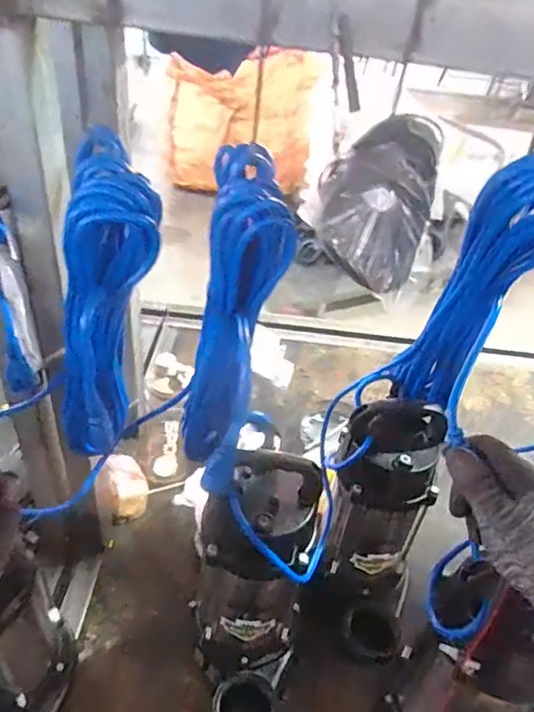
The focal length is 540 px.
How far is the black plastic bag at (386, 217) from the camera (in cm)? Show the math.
Opposite edges: (414, 114), (372, 295)
Actual size ≈ 14.8 cm
Size in the image = √((414 − 372)² + (295 − 114)²) = 186 px
Depth = focal length × actual size ÷ size in the image = 540 × 14.8 ÷ 186 = 43.0 cm
